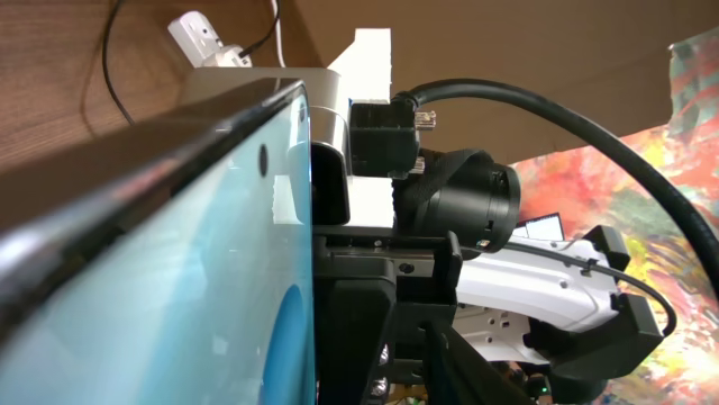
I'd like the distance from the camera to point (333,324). From where the picture was taken, point (333,324) is about 0.108 m away.
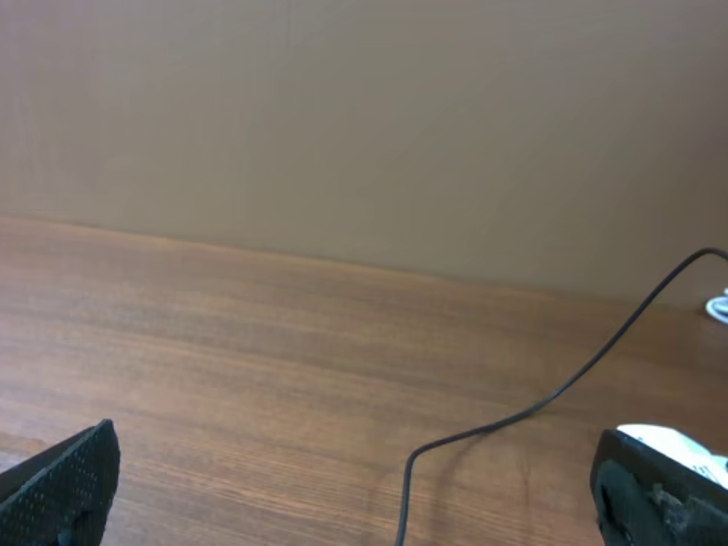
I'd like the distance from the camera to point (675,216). From where the picture was taken, point (675,216) is about 0.549 m away.
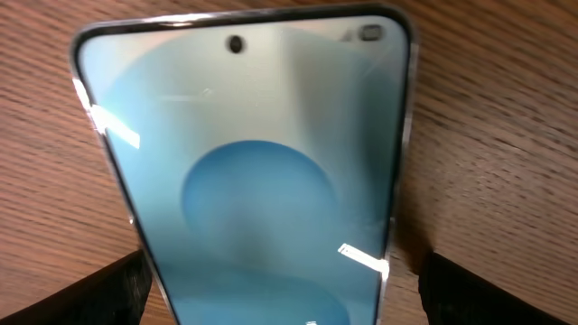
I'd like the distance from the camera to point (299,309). From where the picture was taken, point (299,309) is about 0.100 m away.
